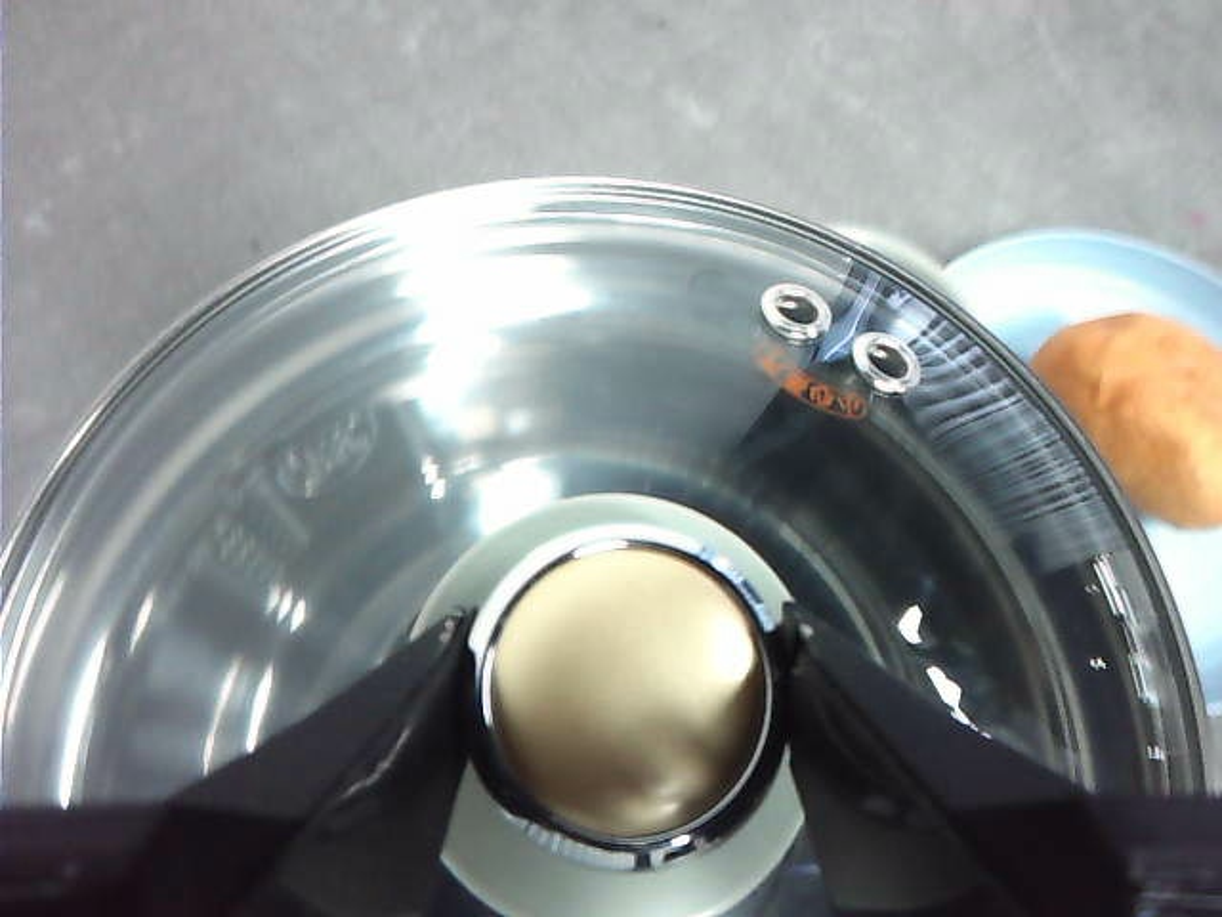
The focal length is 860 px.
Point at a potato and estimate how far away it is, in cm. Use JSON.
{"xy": [1138, 377], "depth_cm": 32.0}
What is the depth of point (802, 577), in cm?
20.0
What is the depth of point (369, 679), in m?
0.11
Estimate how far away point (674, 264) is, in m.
0.20
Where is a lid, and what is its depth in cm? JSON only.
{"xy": [388, 411], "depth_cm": 19.5}
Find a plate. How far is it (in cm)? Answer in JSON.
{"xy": [1028, 285], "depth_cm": 38.4}
